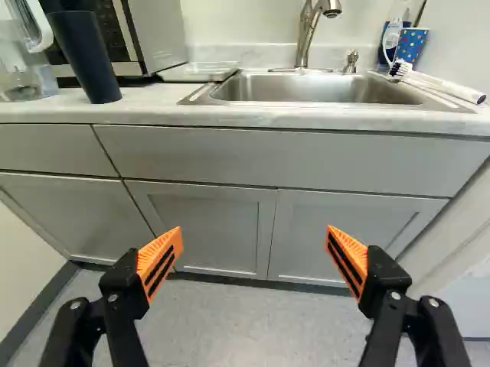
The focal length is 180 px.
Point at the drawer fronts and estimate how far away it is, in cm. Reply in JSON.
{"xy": [276, 160], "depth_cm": 38.8}
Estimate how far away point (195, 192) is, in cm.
45.7
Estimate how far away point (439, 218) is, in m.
0.44
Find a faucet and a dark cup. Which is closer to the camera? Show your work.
Faucet: pixel (307, 34), depth ≈ 58.6 cm
Dark cup: pixel (86, 56), depth ≈ 33.3 cm
Comparison: 33.3 < 58.6
Answer: dark cup
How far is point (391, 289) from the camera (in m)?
0.10
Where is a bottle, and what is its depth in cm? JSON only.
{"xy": [392, 34], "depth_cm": 59.7}
